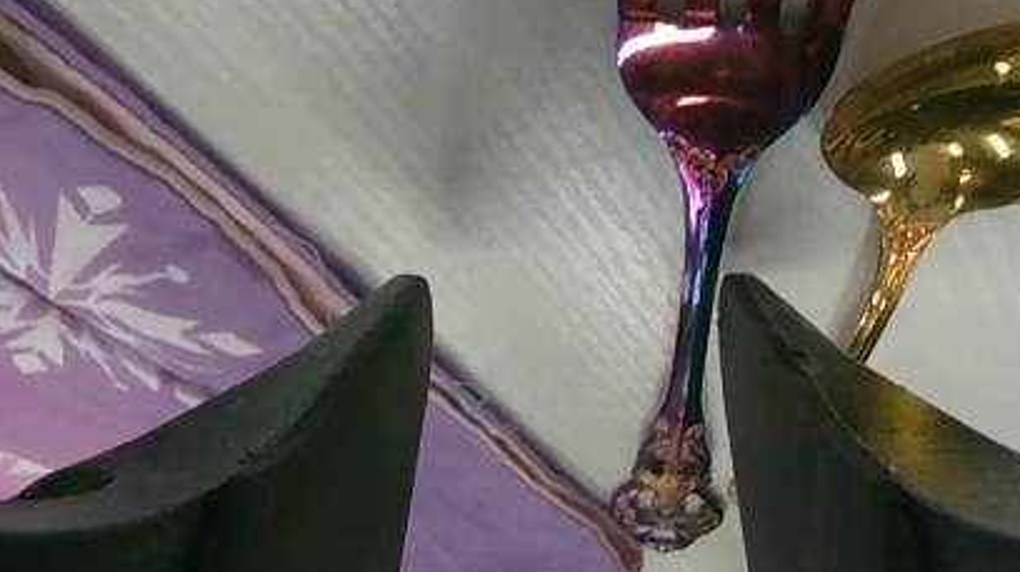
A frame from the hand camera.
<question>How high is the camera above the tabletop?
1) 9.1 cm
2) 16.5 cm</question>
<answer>1)</answer>
